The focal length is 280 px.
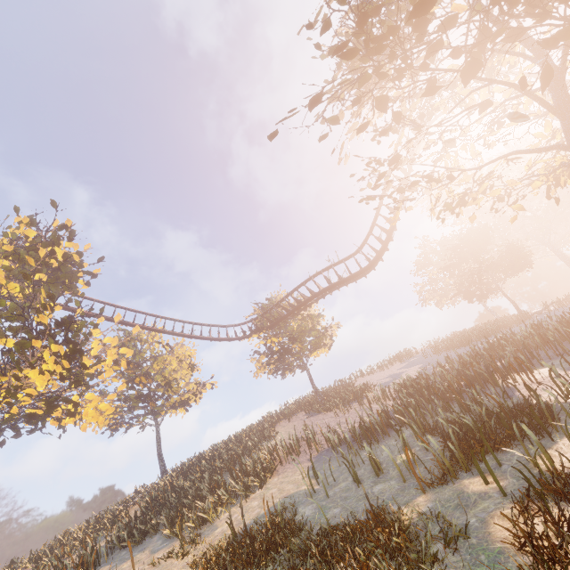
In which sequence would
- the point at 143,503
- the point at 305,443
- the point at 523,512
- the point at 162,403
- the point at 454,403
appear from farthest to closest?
the point at 162,403 > the point at 143,503 > the point at 305,443 > the point at 454,403 > the point at 523,512

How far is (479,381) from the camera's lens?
38.8ft

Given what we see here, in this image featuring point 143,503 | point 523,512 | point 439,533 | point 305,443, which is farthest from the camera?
point 143,503

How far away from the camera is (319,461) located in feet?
41.9

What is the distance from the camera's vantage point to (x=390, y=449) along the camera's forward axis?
984 centimetres

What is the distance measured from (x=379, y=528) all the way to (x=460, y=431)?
3.84 meters

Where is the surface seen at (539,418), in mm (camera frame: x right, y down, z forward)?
(5883, 3081, 6594)

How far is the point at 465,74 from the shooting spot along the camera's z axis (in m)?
5.61

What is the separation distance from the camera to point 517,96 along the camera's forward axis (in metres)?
7.78

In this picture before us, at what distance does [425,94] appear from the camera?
5.86 metres

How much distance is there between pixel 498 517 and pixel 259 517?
7920mm

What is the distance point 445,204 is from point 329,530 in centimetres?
1043

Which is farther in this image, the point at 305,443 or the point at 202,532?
the point at 305,443

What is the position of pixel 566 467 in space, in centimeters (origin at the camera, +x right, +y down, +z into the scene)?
(479, 310, 484)

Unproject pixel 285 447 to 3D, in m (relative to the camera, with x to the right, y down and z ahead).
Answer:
(0.03, 9.15, 16.05)

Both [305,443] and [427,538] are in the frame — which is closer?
[427,538]

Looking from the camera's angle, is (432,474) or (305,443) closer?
(432,474)

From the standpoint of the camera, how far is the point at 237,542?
777cm

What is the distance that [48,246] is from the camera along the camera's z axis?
17922 mm

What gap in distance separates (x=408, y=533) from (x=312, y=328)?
2210 centimetres

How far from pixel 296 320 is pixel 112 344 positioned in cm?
1611

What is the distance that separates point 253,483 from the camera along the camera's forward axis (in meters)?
13.5

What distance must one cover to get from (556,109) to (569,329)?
1084 cm
